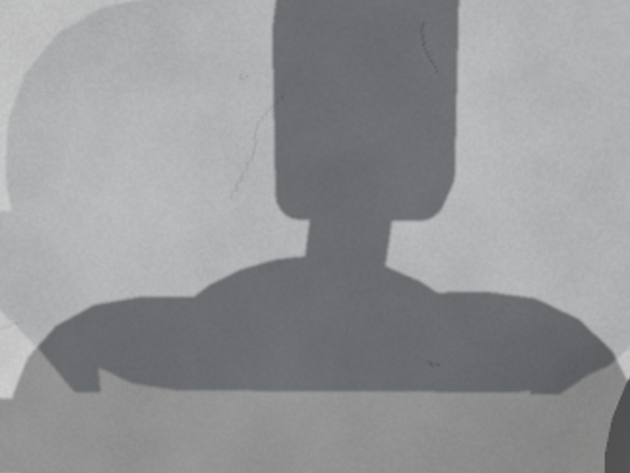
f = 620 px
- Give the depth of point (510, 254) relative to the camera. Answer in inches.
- 5.1 inches
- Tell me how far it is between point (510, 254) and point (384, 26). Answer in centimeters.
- 5.4 centimeters
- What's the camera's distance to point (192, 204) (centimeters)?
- 13.4 centimeters
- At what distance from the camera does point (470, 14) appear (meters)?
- 0.123 meters
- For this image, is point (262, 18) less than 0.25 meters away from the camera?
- yes
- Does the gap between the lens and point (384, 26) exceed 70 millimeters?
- yes
